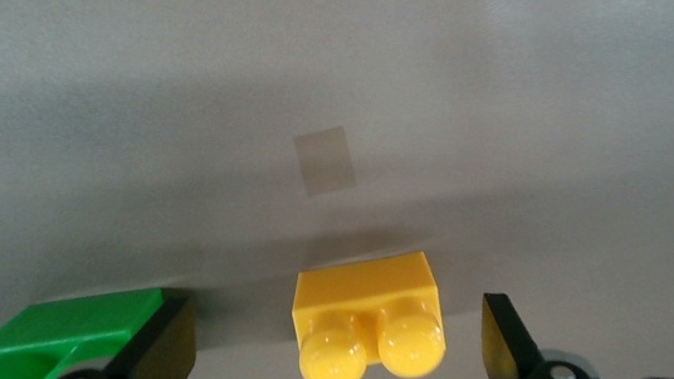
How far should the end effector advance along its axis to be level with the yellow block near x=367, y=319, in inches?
1.7
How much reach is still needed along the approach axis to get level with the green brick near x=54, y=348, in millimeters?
34
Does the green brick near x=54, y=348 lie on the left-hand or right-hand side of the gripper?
left
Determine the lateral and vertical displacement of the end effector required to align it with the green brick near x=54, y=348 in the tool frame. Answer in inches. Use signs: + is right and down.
(-4.8, 1.4)
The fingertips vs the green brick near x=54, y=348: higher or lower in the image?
higher
